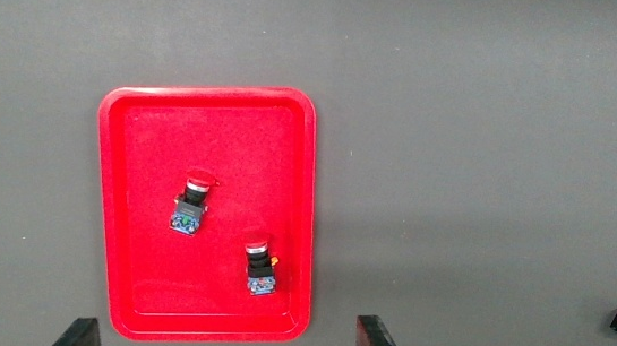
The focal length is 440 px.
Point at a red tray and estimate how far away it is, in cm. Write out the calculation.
Pixel: (178, 285)
Edge pixels: (207, 88), (207, 339)
Span in the image = 339 - 88 = 251 px
Real span: about 32.9 cm
Distance from the camera = focal length * real span / span in the image = 440 * 32.9 / 251 = 57.7 cm
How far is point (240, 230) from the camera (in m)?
0.585
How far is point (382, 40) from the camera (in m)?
0.545
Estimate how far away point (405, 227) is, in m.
0.587
